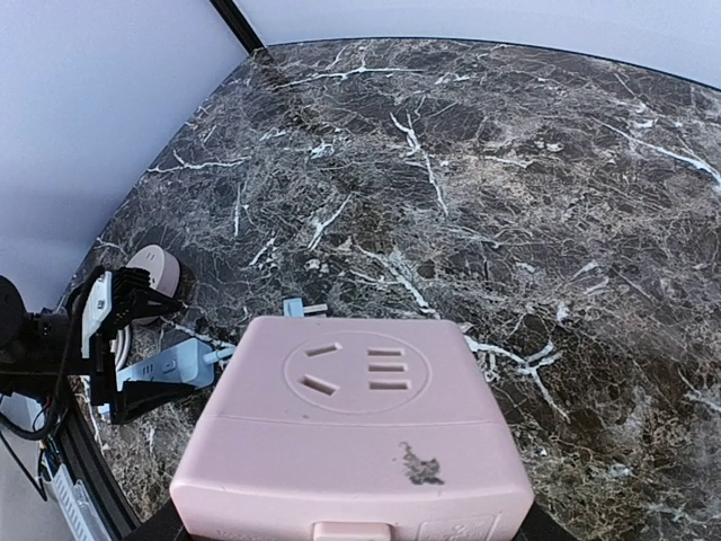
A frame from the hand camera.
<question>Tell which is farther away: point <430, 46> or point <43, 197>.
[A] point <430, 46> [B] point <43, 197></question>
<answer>B</answer>
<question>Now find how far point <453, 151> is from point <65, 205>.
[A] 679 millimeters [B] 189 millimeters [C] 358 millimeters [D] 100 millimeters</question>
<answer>A</answer>
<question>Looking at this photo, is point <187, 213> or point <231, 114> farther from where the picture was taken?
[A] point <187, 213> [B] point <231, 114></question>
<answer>B</answer>
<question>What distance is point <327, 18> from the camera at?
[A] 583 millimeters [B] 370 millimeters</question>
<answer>A</answer>
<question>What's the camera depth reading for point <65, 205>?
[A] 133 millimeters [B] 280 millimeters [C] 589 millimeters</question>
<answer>C</answer>
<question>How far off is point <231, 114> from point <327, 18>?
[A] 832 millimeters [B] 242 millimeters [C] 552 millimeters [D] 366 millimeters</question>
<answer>B</answer>
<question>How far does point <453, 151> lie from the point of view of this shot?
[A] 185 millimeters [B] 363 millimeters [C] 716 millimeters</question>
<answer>B</answer>
